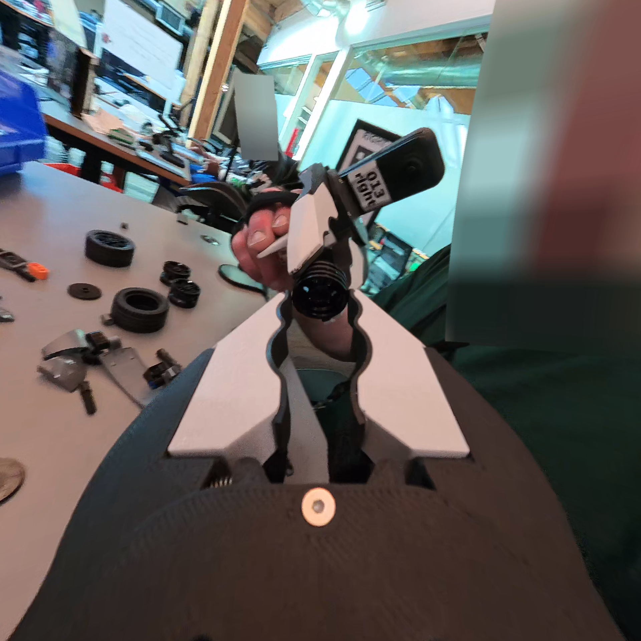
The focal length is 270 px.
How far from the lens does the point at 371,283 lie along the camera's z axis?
313.7cm

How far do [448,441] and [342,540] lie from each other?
3.4cm

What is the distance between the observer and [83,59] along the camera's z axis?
3.669 feet

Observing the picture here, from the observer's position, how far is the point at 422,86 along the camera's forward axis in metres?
3.274

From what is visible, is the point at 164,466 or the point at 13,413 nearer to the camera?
the point at 164,466

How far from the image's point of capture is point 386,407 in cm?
7.2

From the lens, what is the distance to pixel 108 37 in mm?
3656

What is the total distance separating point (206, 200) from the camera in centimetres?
45.8

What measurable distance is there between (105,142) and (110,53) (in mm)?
4594

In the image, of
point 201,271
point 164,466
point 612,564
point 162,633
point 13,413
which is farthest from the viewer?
point 201,271

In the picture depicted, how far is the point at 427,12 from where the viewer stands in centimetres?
233.9

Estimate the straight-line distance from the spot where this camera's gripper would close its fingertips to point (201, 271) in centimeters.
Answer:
30.2

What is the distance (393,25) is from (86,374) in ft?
13.090

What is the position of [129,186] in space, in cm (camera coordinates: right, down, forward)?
(-182.7, -128.4, 257.0)

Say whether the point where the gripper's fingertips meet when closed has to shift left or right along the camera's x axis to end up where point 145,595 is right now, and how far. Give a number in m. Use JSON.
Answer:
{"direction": "left", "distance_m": 0.026}

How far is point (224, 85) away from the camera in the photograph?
3.142 metres

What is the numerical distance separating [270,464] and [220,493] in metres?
0.171

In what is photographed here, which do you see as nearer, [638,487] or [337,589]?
[337,589]

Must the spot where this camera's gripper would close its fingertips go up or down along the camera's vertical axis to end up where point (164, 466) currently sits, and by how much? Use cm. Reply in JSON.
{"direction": "down", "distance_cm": 4.8}

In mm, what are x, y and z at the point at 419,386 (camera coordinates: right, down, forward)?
(29, 19, 79)

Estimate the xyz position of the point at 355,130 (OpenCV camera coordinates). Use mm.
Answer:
(122, -655, 928)

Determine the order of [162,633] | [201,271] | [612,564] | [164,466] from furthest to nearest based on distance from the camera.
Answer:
[201,271] > [612,564] > [164,466] > [162,633]

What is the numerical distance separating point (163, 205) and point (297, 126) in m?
3.810

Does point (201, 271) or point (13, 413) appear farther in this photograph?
point (201, 271)

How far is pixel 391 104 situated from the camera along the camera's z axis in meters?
3.249

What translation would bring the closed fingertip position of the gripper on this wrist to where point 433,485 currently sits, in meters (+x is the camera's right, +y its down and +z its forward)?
(0.023, 0.050, -0.096)

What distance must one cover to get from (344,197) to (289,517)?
231mm
